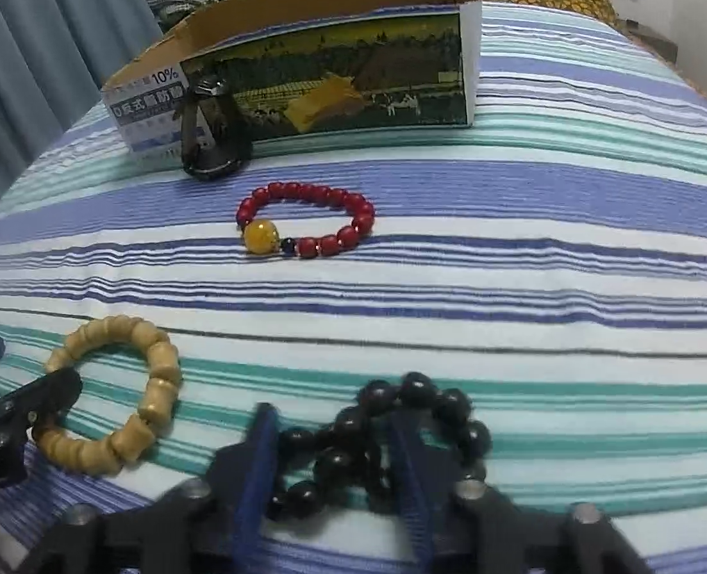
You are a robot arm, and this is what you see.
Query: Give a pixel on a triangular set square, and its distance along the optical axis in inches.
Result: not in the image
Query: I need to know: is the point at column 465, row 395 nearer the camera than the point at column 321, row 26 is? True or false?
Result: true
Query: Estimate the camera's range to the point at column 439, row 64.
Result: 8.3 inches
Query: Give a pixel on the striped bedsheet, and its distance along the optical axis in inches.
Result: column 596, row 284, 5.8 inches
